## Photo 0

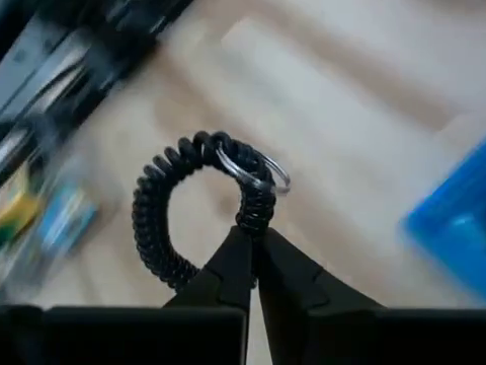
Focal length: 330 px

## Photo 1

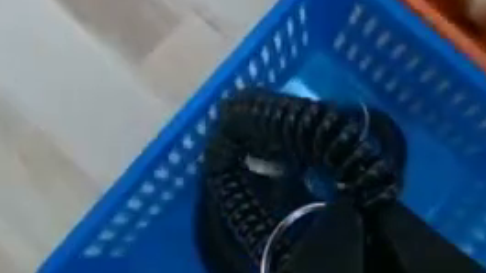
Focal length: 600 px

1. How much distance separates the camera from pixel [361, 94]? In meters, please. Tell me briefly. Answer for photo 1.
Roughly 0.252 meters from the viewpoint.
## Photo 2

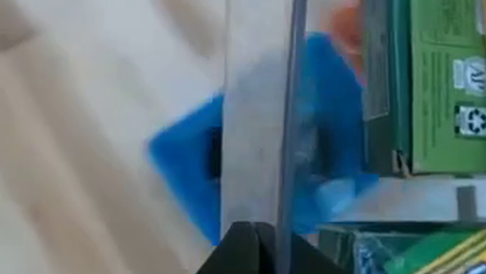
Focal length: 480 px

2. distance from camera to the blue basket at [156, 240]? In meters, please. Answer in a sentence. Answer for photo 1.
That's 0.249 meters.
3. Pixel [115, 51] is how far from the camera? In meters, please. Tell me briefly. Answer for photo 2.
0.389 meters.
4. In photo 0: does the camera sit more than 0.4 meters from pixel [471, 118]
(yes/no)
no
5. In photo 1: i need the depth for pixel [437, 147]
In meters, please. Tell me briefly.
Roughly 0.247 meters from the viewpoint.
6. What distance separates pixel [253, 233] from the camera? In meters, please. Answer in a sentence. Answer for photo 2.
Its depth is about 0.097 meters.
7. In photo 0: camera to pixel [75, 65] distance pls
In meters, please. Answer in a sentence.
It's 0.553 meters away.
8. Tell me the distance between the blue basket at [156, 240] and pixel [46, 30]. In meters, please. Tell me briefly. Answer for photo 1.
0.101 meters
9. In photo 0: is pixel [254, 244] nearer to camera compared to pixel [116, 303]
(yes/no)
yes
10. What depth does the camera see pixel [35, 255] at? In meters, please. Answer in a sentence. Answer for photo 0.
I'd say 0.408 meters.
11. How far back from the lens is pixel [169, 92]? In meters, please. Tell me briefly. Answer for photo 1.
Depth: 0.258 meters.
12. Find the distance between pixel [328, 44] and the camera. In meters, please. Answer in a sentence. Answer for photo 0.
Pixel [328, 44] sits about 0.344 meters away.
